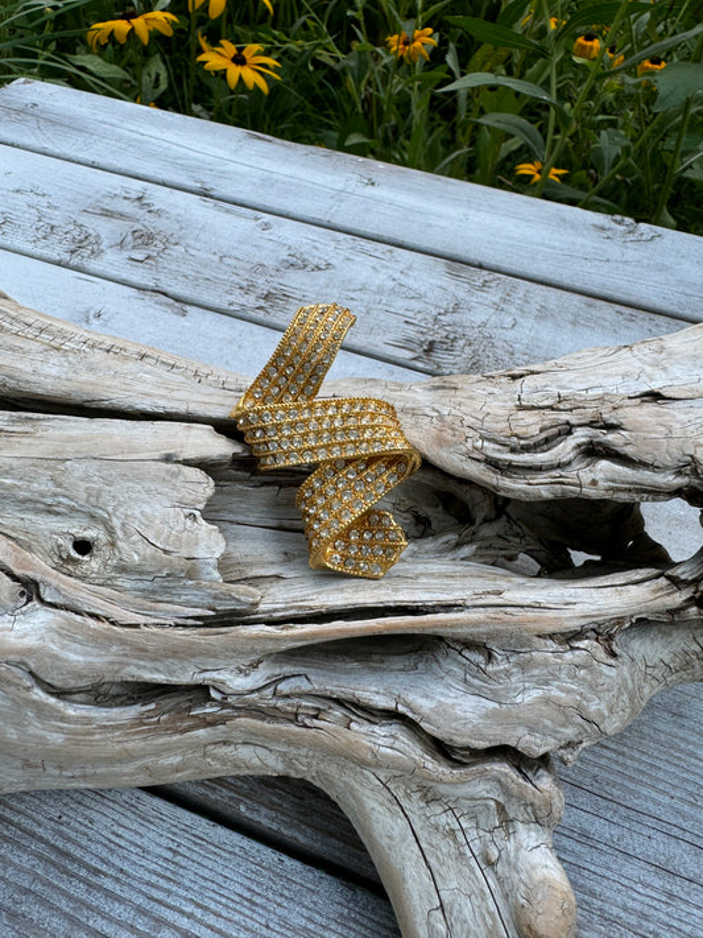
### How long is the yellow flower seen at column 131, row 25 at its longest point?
The object referred to as the yellow flower seen at column 131, row 25 is roughly 7.5 cm long.

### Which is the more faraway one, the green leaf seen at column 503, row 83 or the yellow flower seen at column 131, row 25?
Of the green leaf seen at column 503, row 83 and the yellow flower seen at column 131, row 25, the one sitting further away is the yellow flower.

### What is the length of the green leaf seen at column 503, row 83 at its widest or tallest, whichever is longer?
The span of the green leaf seen at column 503, row 83 along its longest direction is 8.7 cm.

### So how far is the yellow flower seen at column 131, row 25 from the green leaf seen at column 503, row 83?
The segment joining the yellow flower seen at column 131, row 25 and the green leaf seen at column 503, row 83 has a length of 36.4 cm.

